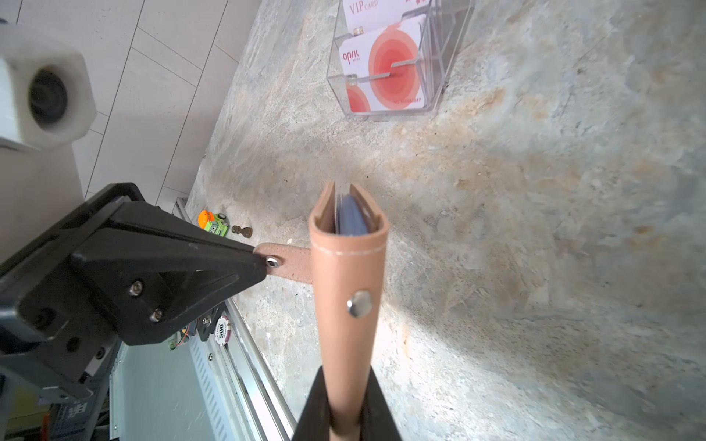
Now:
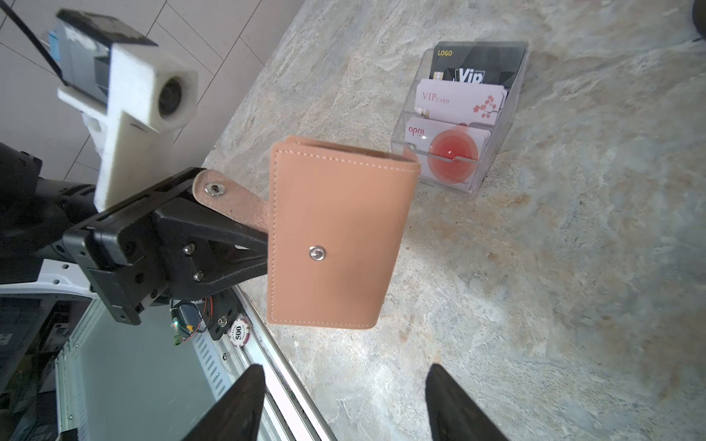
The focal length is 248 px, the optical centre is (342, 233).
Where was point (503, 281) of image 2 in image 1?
[479, 212]
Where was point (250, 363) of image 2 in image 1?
[232, 362]
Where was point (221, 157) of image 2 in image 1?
[209, 163]
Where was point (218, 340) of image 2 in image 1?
[206, 340]
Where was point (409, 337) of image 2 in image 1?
hidden
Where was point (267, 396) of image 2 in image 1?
[245, 396]
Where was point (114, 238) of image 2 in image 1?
moved
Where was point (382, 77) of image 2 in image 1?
[333, 25]
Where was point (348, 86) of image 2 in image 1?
[303, 49]
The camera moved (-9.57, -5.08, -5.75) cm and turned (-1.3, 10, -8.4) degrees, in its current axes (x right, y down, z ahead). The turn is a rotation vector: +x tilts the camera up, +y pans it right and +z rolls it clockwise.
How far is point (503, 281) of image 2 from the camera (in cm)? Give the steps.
In image 1: (479, 212)
Lens distortion: small
Without the rotation = (479, 212) rotated by (1.3, -10, 8.4) degrees = (429, 224)
Disparity in x = 429 − 503 = -74 px
Pixels from centre = 429 − 342 = 87 px
Depth = (focal length × move right − pixels from centre × move ahead) / disparity = (248 × (-9.57) − 87 × (-5.75)) / (-74) = (-2373.36 − (-500.25)) / (-74) = -1873.11 / (-74) = 25.3 cm
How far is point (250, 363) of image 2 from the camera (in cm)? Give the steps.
In image 1: (232, 362)
Lens distortion: small, but non-square pixels can throw off triangulation
Estimated depth ≈ 37.4 cm
